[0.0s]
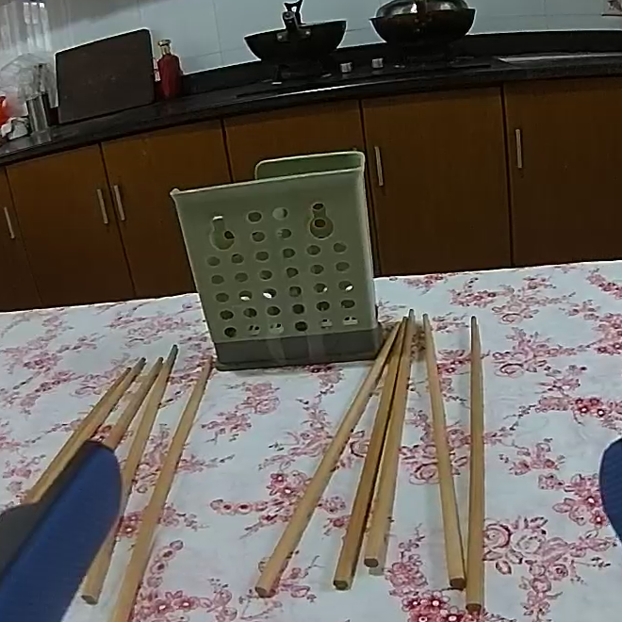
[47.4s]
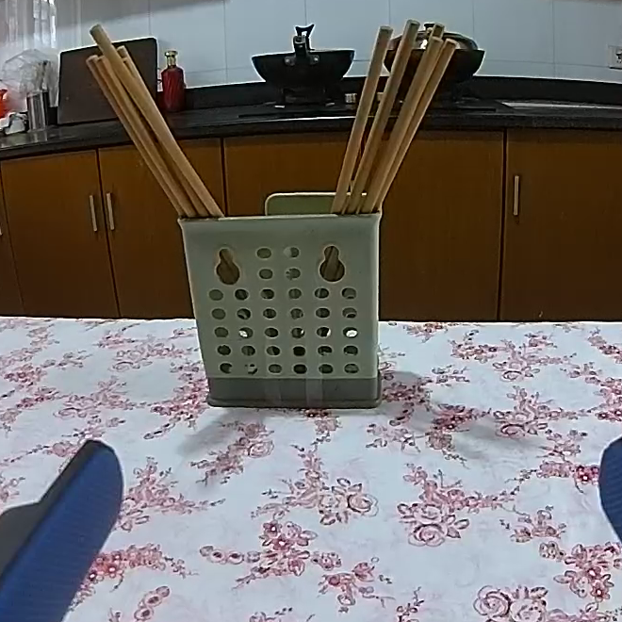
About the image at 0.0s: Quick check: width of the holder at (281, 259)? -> 0.130 m
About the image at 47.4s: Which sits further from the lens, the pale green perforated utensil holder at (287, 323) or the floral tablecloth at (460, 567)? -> the pale green perforated utensil holder
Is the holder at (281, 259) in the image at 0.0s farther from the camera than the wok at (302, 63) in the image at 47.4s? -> no
